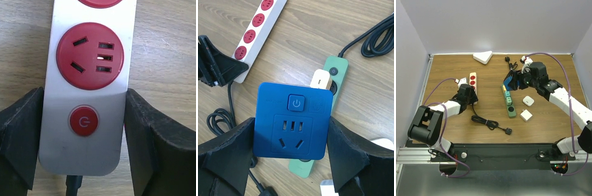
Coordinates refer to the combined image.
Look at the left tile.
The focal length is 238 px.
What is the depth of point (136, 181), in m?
0.11
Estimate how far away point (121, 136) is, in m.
0.13
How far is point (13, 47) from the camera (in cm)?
15.3
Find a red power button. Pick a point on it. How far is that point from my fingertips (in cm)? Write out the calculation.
Where the fingertips would meet: pixel (84, 93), depth ≈ 14.9 cm
Red power button: pixel (83, 121), depth ≈ 12.8 cm
Ahead = object depth - fingertip depth = 12.8 - 14.9 = -2.1 cm
Right of the fingertips ≈ 0.1 cm
Down from the fingertips ≈ 1.3 cm
Total distance = √(ahead² + right² + down²) = √((-2.1)² + 0.1² + 1.3²) = 2.5 cm
